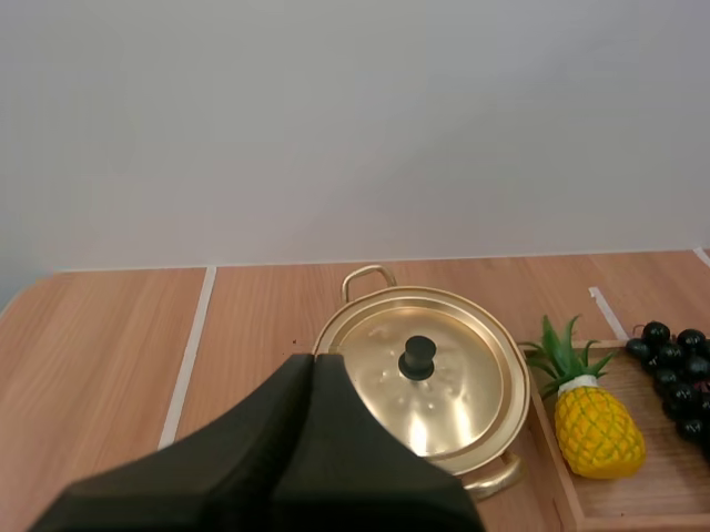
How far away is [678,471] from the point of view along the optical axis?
1.119 ft

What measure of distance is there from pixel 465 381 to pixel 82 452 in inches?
12.71

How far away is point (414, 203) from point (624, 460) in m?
0.30

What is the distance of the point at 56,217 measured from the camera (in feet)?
1.51

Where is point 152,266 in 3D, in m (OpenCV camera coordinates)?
(-0.254, 0.004, 0.520)

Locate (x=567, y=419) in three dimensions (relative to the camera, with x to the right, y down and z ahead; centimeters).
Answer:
(15.7, 12.0, 32.7)

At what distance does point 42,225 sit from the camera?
46.5 centimetres

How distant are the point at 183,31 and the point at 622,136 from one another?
41.5 centimetres

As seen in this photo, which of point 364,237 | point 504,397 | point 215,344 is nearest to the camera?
point 504,397

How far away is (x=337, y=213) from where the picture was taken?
1.563 feet

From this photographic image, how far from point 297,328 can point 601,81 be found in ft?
1.23

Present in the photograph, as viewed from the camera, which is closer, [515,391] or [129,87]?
[515,391]

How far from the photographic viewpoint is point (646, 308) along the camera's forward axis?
1.560 ft

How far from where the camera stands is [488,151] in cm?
43.0

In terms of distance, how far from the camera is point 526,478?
34.6 centimetres

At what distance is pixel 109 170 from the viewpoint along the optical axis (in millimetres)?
422

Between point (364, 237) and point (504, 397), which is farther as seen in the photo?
point (364, 237)

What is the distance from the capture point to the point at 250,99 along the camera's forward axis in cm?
37.9

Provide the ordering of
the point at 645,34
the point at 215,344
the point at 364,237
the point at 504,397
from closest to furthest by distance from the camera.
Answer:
the point at 504,397, the point at 645,34, the point at 215,344, the point at 364,237

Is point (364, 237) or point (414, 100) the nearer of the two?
point (414, 100)

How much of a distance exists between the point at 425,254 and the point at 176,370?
30.4 cm

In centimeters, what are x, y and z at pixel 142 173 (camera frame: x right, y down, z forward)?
(-21.9, -8.9, 42.6)

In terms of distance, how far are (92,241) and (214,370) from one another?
0.22 metres
